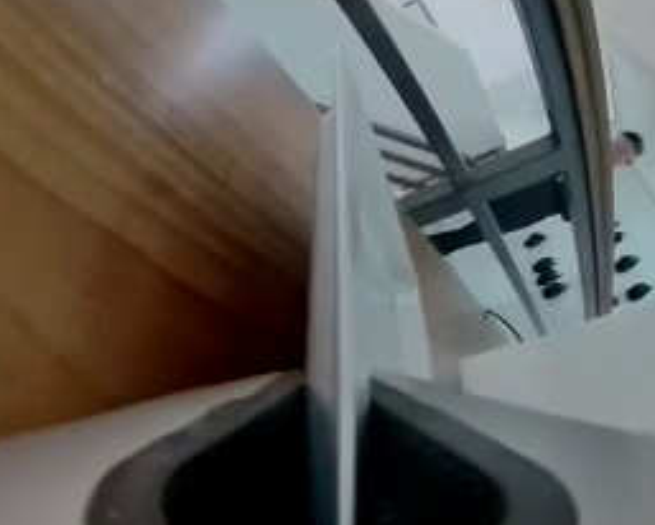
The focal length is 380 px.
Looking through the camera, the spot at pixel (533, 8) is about 0.32 m away.
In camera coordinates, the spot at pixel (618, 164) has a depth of 1.93 m.
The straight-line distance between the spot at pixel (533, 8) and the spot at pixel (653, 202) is 4.20 m.
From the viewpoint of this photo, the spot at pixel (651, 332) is 0.24 m away.
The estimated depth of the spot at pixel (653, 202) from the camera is 3.20 m.
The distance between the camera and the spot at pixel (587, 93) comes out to 0.40 m.
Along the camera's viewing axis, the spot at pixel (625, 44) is 2.05 m out.
